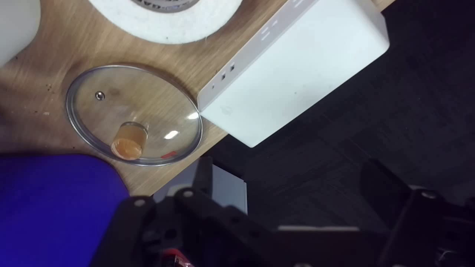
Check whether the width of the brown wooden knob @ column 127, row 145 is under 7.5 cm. yes
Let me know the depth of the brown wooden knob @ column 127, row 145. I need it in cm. 30.6
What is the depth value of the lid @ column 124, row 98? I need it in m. 0.332
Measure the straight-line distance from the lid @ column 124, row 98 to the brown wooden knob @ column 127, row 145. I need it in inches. 2.5
